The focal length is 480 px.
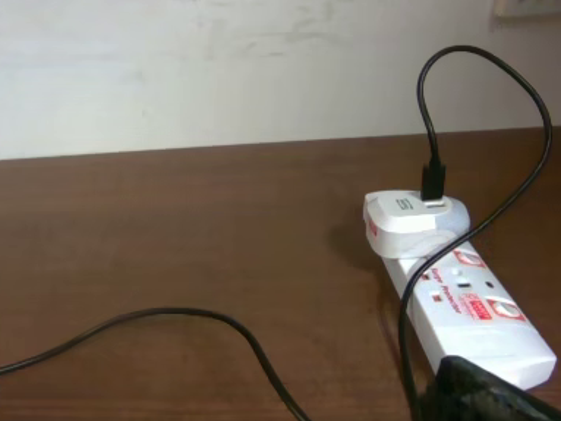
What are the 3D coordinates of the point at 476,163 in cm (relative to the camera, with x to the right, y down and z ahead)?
(22.0, -5.4, 58.0)

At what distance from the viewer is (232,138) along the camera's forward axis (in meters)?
0.623

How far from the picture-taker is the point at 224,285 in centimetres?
38.3

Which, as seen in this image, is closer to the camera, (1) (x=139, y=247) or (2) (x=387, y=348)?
(2) (x=387, y=348)

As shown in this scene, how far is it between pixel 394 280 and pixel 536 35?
0.415m

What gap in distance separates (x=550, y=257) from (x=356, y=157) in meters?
0.236

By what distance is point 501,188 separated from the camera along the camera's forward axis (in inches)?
20.92

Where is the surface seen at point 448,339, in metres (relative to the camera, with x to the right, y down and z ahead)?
(0.099, 0.077, 0.304)

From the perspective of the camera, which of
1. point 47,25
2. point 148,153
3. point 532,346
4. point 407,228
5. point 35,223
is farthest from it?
point 148,153

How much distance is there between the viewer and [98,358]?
31.2 centimetres

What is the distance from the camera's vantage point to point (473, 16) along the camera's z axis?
1.931 ft

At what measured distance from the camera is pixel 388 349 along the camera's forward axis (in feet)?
1.087

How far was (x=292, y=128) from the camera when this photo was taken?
62.8cm

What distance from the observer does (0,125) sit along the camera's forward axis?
570 millimetres

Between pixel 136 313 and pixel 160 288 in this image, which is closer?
pixel 136 313

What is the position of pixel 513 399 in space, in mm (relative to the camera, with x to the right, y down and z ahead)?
(36, 29, 81)

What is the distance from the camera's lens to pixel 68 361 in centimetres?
30.9

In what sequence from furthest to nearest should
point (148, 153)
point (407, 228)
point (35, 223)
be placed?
1. point (148, 153)
2. point (35, 223)
3. point (407, 228)

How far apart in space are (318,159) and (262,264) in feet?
0.726

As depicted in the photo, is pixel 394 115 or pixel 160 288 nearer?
pixel 160 288

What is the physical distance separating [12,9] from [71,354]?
421 mm

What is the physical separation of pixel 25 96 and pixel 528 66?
0.627 meters

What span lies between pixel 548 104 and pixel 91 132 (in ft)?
1.939
